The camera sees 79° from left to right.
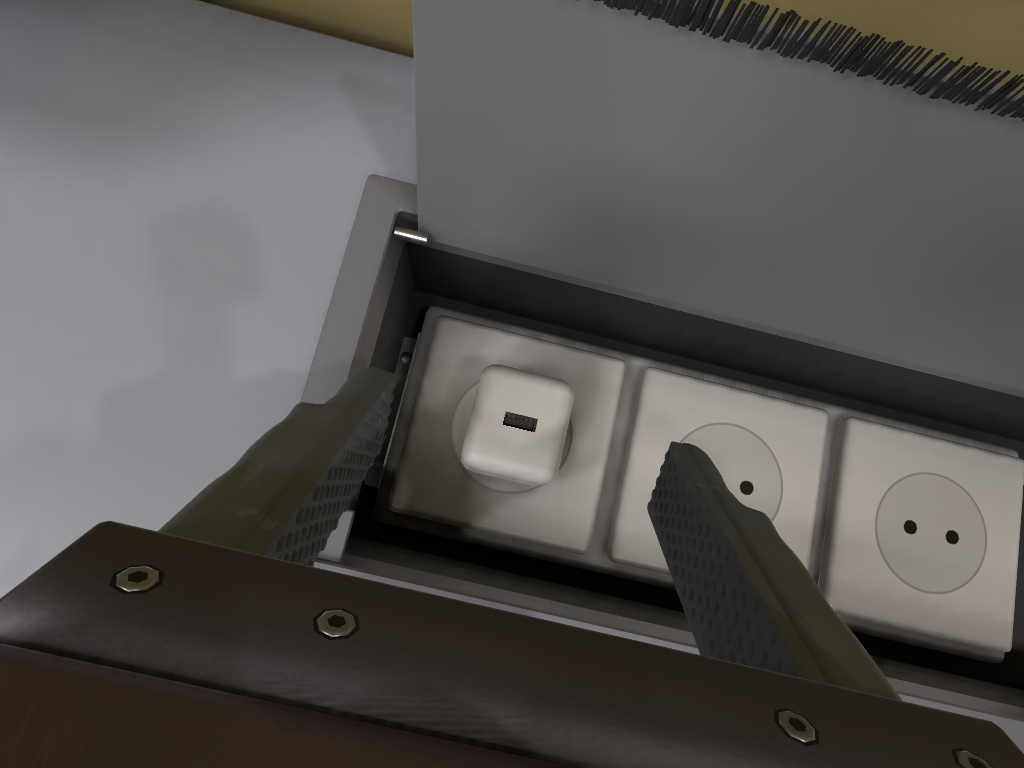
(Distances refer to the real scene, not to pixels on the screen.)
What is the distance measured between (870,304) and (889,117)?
0.079 m

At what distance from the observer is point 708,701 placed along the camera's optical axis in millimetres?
67

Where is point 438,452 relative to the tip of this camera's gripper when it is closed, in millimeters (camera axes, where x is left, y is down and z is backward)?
(34, 10, -67)

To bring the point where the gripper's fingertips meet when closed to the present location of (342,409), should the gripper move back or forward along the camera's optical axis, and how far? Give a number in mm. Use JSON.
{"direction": "back", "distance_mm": 42}

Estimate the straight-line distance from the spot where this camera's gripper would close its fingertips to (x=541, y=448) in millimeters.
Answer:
38

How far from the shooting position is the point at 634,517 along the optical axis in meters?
0.255

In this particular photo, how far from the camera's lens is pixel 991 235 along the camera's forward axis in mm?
160

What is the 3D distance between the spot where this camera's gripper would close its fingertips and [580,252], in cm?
6.7

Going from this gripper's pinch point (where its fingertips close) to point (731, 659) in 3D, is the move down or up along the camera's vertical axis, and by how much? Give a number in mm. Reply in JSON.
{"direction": "down", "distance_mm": 34}

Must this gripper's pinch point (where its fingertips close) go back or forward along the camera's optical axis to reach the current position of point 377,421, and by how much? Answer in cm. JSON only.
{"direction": "back", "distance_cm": 2.3}

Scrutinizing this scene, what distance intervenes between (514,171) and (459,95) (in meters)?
0.028

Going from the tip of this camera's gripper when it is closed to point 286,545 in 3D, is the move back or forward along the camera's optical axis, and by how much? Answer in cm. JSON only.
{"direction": "back", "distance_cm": 8.4}

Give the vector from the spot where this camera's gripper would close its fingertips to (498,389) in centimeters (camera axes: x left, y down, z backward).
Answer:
(0.9, -1.6, -3.9)

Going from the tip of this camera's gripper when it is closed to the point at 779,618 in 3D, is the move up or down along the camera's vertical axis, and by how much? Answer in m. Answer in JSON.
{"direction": "down", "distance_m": 0.023}

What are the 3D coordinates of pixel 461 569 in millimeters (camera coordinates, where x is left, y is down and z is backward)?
(20, 74, -247)

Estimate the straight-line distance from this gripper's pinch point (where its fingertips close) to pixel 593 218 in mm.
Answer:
71

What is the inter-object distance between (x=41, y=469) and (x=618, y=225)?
189mm

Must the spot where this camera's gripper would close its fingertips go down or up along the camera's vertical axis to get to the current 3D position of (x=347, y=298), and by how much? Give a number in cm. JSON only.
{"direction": "up", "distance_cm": 4.6}

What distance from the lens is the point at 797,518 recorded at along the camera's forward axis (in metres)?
0.261

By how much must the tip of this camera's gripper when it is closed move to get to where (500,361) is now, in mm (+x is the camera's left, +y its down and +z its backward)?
(9, -27, -76)
